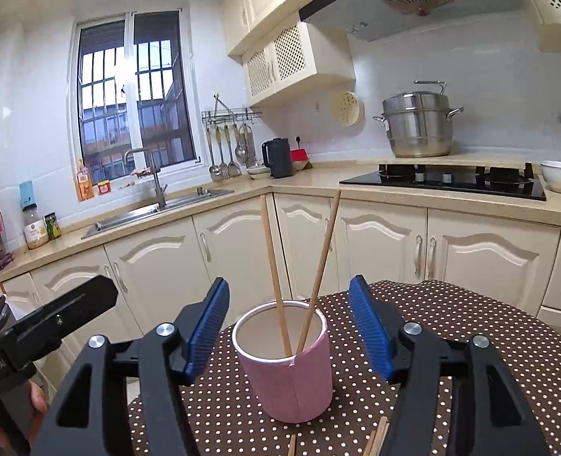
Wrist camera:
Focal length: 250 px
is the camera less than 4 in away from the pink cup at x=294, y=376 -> nope
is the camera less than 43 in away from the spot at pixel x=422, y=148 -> yep
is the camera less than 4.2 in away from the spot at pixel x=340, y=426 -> nope
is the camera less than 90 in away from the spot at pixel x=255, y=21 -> yep
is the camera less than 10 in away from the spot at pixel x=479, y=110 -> nope
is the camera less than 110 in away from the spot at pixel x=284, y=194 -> yep
